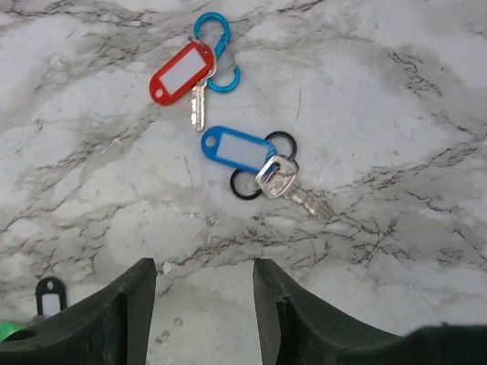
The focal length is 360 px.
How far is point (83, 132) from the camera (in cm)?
24.3
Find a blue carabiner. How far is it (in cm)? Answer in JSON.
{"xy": [212, 15], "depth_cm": 22.7}
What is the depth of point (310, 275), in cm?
23.0
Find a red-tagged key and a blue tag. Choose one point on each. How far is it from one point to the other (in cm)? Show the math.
Red-tagged key: pixel (191, 64), depth ≈ 22.6 cm
Blue tag: pixel (238, 150), depth ≈ 22.0 cm
Offset in the image plane ≈ 6.3 cm
Depth offset = 22.6 − 22.0 = 0.6 cm
Total distance = √(offset in the image plane² + depth offset²) = √(6.3² + 0.6²) = 6.3 cm
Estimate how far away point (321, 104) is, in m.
0.227
